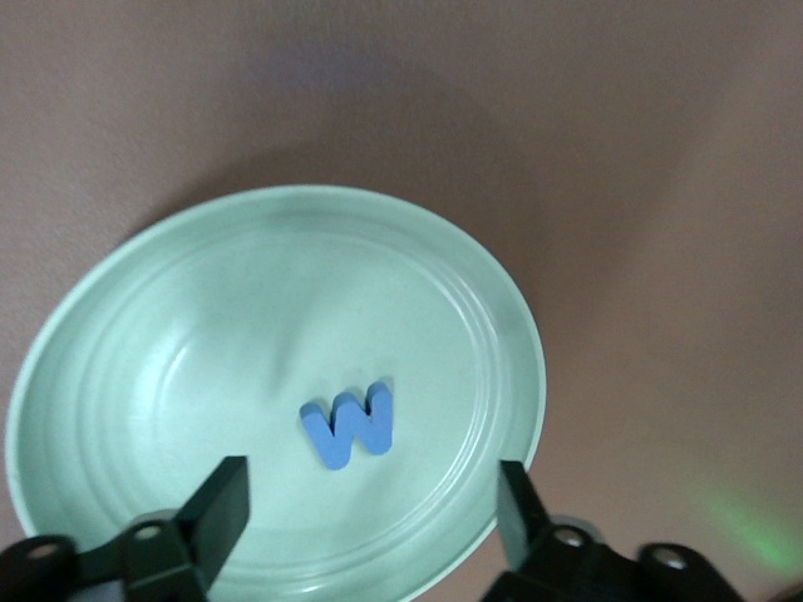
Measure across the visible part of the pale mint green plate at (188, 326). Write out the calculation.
Physical span ≈ 19.0 cm
Edge pixels: (13, 393), (545, 393)
Span in the image = 545 - 13 = 532 px
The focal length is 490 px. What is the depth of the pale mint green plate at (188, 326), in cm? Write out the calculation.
Distance from the camera = focal length × physical span / span in the image = 490 × 19.0 / 532 = 17.5 cm
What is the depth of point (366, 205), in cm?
16.4
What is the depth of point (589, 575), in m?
0.10
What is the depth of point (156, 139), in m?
0.16
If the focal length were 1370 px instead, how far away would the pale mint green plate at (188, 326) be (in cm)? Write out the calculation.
Distance from the camera = focal length × physical span / span in the image = 1370 × 19.0 / 532 = 48.9 cm
